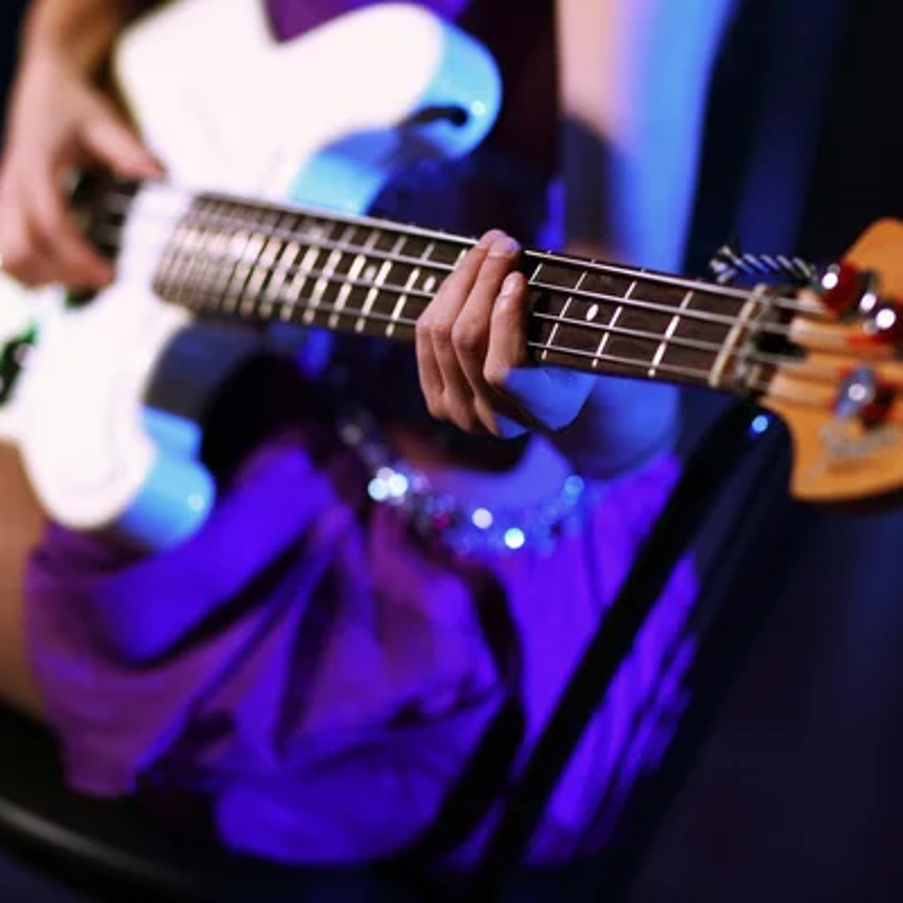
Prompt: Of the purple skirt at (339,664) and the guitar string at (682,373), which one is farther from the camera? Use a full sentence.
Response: From the camera's viewpoint, the farther of the guitar string at (682,373) and the purple skirt at (339,664) is the purple skirt.

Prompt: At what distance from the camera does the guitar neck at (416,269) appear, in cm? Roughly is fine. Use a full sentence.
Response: Looking through the camera, the guitar neck at (416,269) is about 137 centimetres away.

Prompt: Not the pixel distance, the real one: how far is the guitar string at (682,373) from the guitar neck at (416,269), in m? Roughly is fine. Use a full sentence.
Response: Between the guitar string at (682,373) and the guitar neck at (416,269), the distance is 0.25 metres.

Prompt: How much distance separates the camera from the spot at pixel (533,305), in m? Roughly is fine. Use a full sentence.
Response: From the lens, the spot at pixel (533,305) is about 1.27 metres away.

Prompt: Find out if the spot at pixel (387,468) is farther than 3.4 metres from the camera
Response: No

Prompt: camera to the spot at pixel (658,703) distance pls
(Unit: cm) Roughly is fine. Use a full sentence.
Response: Along the camera's viewing axis, the spot at pixel (658,703) is 142 centimetres out.

